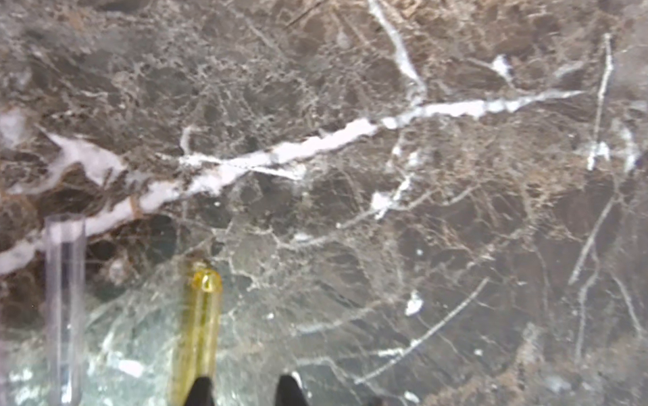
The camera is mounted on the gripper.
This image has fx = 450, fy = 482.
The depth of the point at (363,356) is 0.17 m.
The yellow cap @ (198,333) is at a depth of 0.14 m.
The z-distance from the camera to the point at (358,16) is 0.15 m.
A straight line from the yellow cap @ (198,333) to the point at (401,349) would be 0.08 m long.
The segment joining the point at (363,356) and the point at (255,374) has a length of 0.04 m.
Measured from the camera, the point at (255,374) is 0.15 m away.
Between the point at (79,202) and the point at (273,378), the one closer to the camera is the point at (79,202).
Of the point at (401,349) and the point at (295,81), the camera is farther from the point at (401,349).
